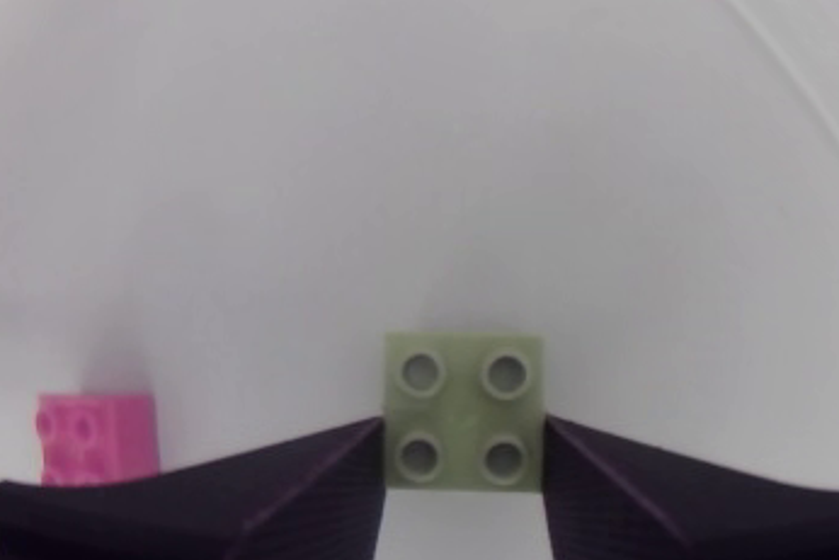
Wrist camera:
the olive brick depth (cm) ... 9.7
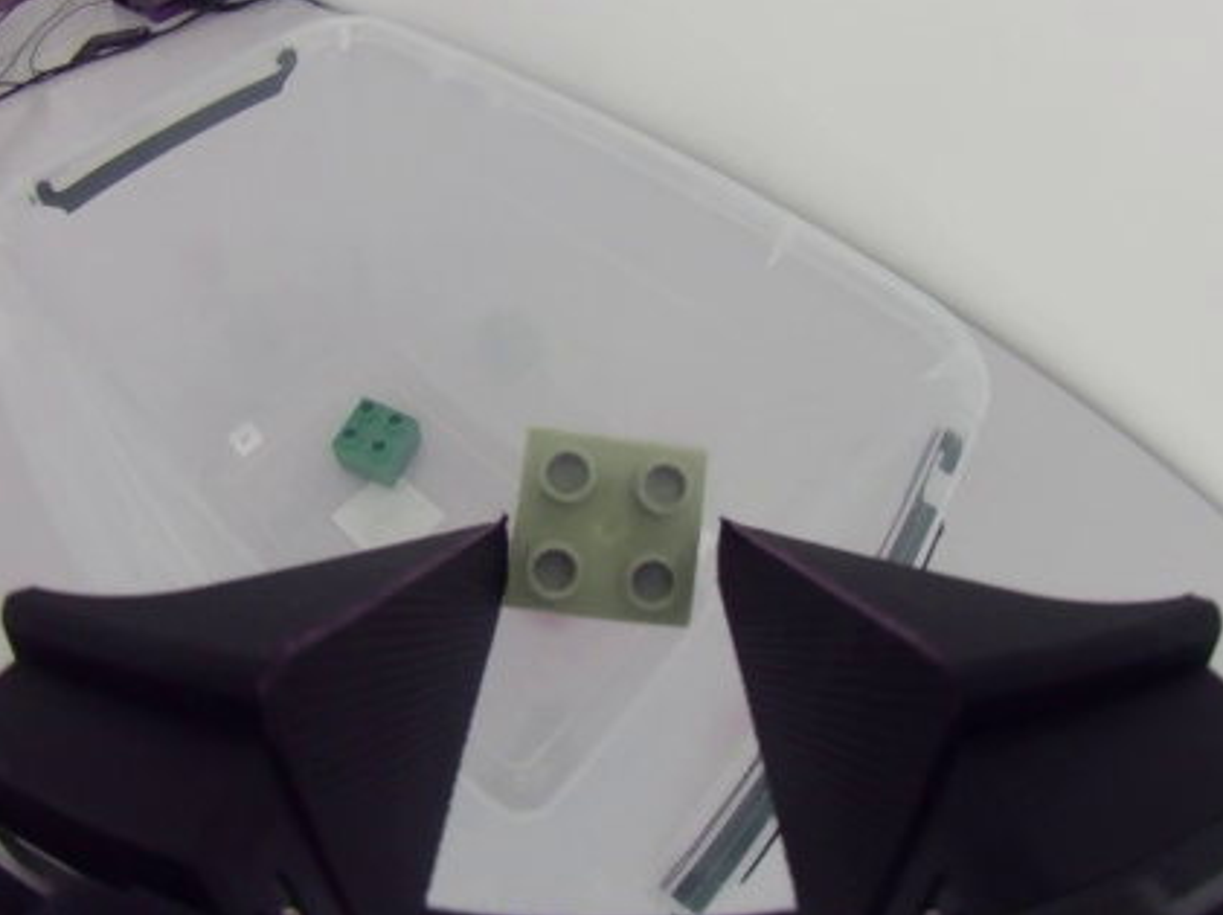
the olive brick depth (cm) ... 12.7
